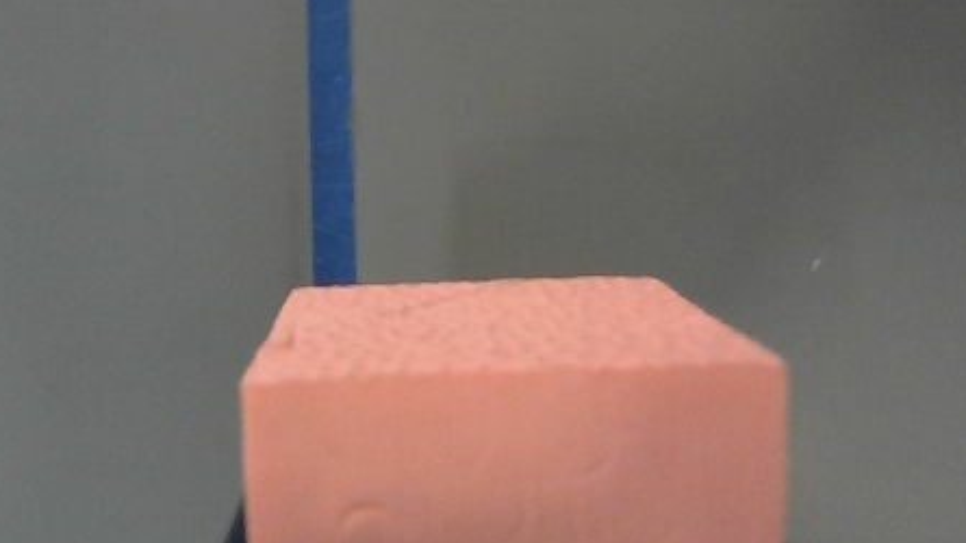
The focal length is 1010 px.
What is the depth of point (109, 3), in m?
0.23
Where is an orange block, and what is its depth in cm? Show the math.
Position in the image: (498, 468)
Opposite edges: (246, 465), (784, 465)
Apparent span = 784 − 246 = 538 px
Real span ≈ 5.8 cm
Depth = focal length × real span / apparent span = 1010 × 5.8 / 538 = 10.9 cm
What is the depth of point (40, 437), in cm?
23.5
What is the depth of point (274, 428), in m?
0.11
